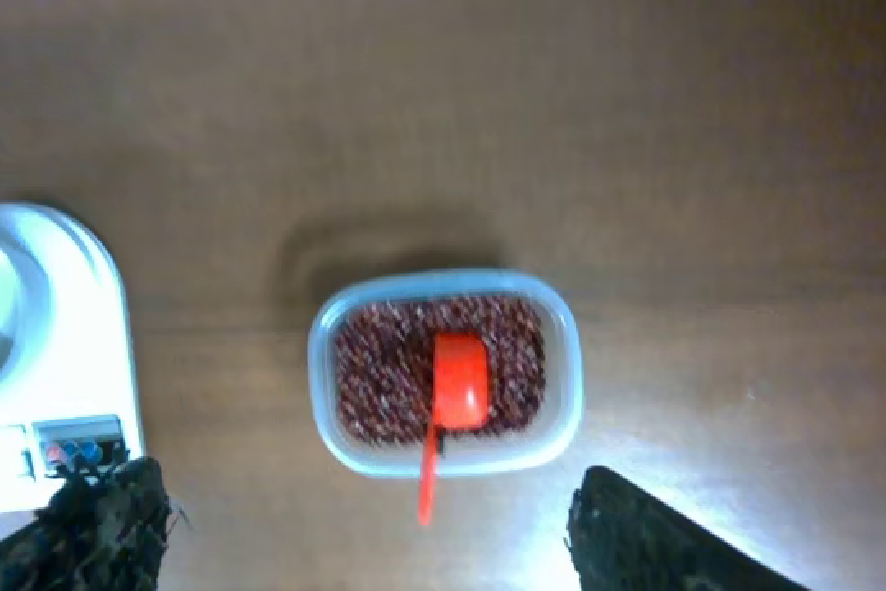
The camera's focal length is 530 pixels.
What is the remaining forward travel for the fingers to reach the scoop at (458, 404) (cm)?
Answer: 18.9 cm.
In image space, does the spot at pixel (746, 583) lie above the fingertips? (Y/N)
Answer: N.
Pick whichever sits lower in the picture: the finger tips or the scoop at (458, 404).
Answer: The finger tips.
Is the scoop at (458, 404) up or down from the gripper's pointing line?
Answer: Down.
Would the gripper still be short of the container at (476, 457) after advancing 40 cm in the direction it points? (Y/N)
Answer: N.
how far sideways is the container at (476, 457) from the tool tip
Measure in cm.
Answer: Right: 5.9 cm.
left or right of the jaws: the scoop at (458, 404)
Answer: Right.
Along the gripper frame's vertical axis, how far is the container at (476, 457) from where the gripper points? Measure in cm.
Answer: Down: 15.0 cm.
